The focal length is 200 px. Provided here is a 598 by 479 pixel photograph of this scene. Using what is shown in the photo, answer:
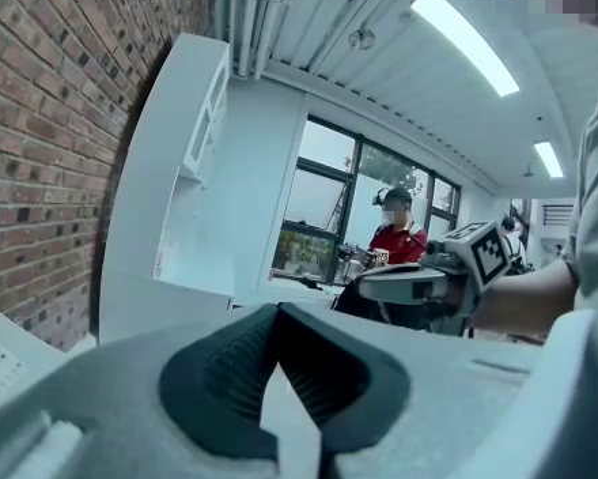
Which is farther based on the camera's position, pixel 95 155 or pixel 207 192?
pixel 207 192

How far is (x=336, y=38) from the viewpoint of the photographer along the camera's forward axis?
1378mm

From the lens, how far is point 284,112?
2093 mm

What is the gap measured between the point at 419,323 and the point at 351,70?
257.3 centimetres

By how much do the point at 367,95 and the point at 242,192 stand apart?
2.055m

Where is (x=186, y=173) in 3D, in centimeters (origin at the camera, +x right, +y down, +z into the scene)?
(-65.6, -37.3, 105.0)

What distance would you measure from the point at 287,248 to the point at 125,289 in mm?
2068

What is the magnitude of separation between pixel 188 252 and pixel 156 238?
557 mm

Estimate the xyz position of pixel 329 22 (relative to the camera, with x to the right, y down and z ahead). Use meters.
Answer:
(0.333, -1.918, 1.234)

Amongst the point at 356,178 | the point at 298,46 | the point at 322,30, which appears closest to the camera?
the point at 322,30

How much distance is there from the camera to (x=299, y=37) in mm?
1462

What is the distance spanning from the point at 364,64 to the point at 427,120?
1.353 meters

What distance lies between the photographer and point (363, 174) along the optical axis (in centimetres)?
285.5

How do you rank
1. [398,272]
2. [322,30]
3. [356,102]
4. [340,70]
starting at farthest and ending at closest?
[356,102]
[340,70]
[322,30]
[398,272]

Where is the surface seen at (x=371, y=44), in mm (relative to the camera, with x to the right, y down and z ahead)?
(564, -1356, 1039)

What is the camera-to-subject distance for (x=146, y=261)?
74.9 cm

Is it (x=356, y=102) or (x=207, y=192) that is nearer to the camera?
(x=207, y=192)

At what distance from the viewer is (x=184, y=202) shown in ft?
4.475

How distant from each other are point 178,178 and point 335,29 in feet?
6.352

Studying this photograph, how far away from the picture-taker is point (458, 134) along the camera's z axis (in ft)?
8.146

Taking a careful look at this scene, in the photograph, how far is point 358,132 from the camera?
2.688 metres

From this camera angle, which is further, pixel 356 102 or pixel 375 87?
pixel 356 102

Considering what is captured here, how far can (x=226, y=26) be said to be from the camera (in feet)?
3.778
